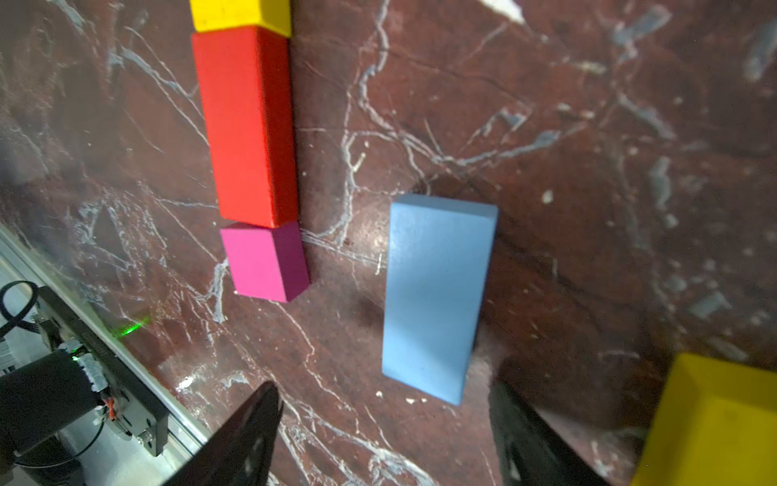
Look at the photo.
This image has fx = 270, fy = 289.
The magenta cube — how wide is it in reality (m)? Round it. Just the number. -> 0.03
